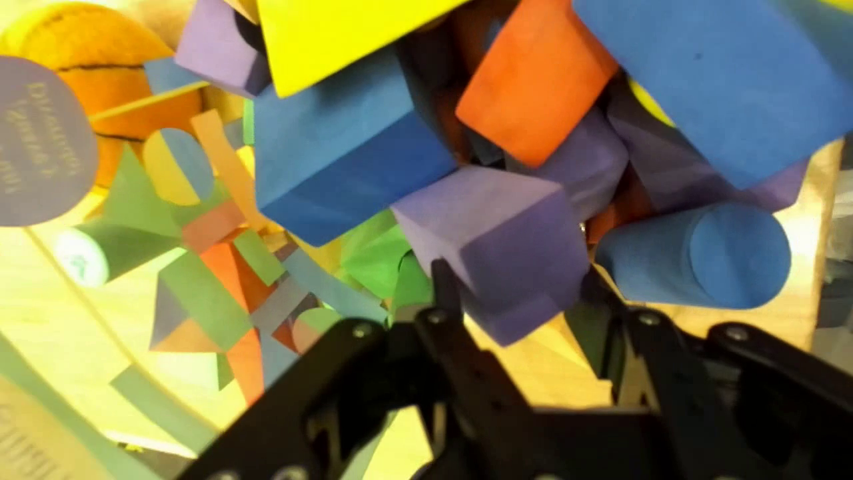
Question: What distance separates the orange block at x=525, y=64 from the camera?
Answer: 165 millimeters

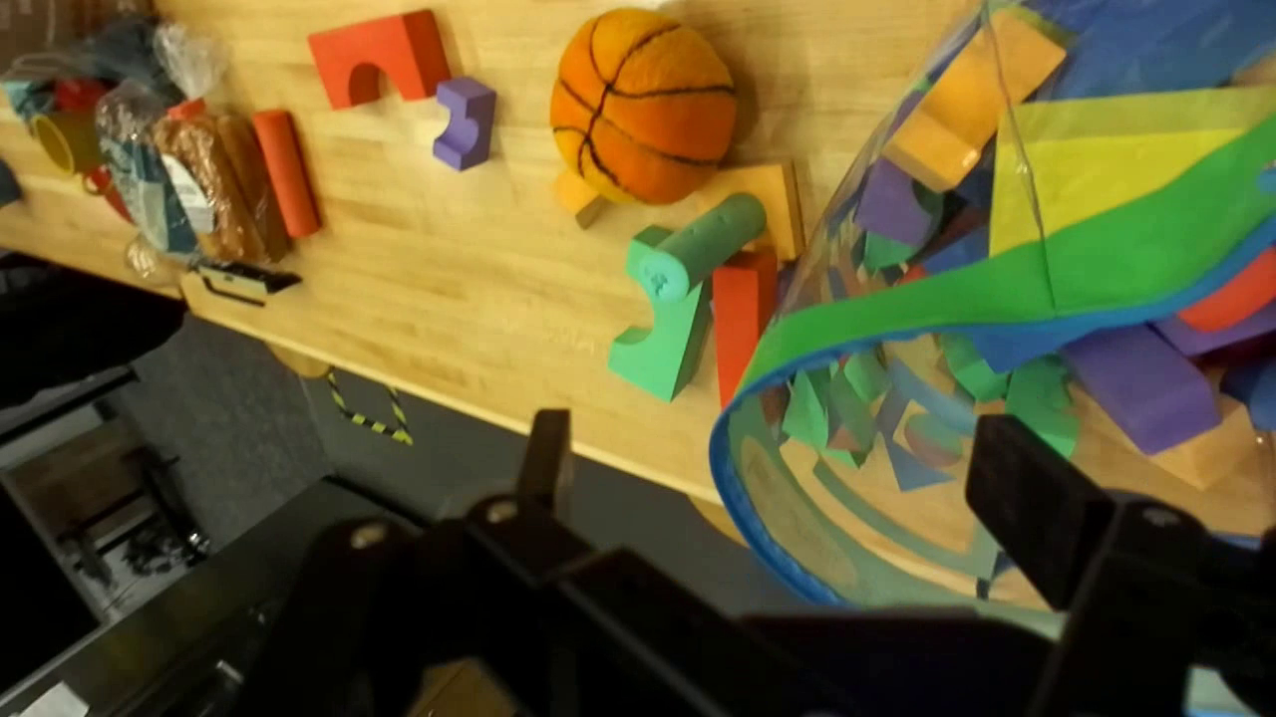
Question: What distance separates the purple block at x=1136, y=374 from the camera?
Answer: 363 millimeters

